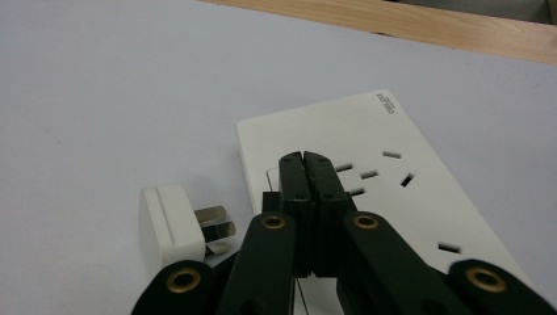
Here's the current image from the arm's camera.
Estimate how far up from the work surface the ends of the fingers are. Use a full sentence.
The fingertips are 1.4 inches off the work surface.
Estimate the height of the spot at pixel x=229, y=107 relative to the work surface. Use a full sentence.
The spot at pixel x=229, y=107 is 0.0 inches above the work surface.
